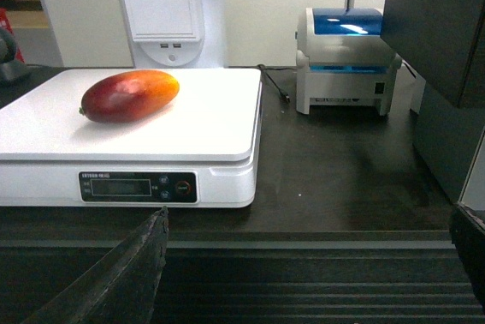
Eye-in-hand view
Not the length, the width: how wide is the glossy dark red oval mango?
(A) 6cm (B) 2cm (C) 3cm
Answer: A
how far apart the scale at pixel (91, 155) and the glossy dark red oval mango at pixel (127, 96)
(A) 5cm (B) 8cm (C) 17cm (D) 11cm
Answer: B
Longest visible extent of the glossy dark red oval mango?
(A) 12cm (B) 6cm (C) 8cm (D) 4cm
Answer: A
